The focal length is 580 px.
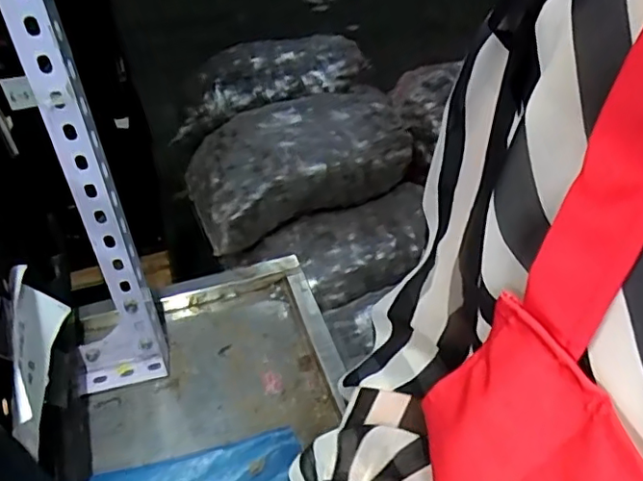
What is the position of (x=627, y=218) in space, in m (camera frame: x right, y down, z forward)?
(0.098, -0.007, 0.188)

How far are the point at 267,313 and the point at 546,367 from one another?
409 mm

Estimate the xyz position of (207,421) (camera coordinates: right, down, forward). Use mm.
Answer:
(-101, 160, 515)

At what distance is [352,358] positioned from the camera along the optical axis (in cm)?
114.9

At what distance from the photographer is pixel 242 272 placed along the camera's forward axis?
61.7cm

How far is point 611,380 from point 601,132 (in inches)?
3.28

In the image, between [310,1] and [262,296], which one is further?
[310,1]

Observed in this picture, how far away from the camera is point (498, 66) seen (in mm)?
239

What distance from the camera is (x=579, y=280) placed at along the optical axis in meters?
0.198

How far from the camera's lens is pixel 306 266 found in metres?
1.337

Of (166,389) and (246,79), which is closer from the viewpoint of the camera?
(166,389)

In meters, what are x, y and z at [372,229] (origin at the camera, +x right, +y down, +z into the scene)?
(0.121, -0.026, 1.366)

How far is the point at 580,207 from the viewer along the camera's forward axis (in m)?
0.196

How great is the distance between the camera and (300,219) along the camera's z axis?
53.90 inches

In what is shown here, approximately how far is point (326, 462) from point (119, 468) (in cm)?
23.2

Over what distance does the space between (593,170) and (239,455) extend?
1.258ft

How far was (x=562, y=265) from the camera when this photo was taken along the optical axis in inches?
7.92

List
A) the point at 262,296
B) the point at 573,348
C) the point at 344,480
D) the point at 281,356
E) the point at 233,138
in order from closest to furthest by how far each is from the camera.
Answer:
the point at 573,348 < the point at 344,480 < the point at 281,356 < the point at 262,296 < the point at 233,138

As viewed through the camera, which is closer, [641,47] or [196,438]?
[641,47]

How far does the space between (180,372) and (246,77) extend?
3.569 feet

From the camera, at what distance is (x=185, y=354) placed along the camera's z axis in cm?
55.9

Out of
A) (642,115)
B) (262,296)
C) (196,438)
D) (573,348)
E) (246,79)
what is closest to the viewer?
(642,115)
